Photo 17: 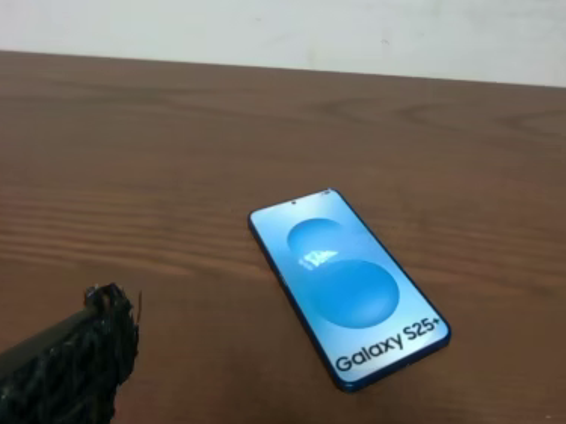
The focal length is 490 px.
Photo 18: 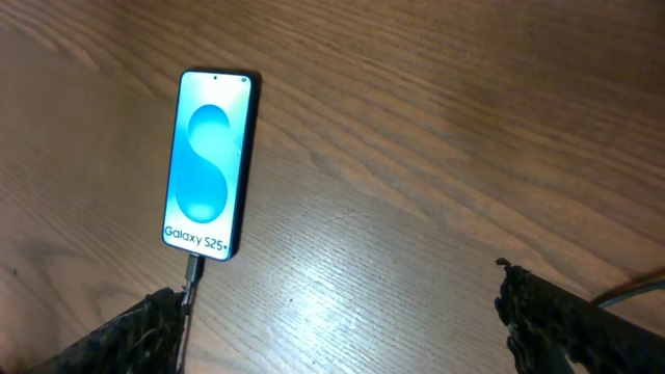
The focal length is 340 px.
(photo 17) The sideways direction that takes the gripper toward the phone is right.
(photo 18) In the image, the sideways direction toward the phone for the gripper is left.
